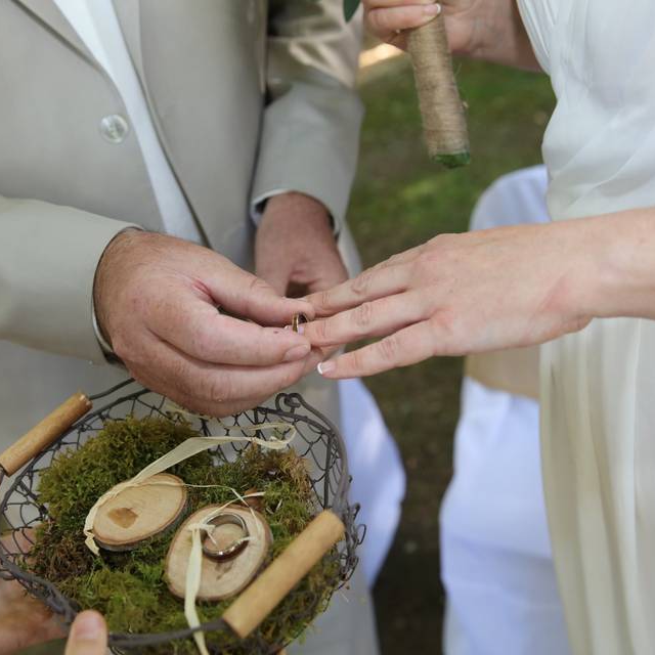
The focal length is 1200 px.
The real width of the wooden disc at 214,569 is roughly 6.3 cm.
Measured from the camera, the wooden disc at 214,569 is 65.7 cm away.
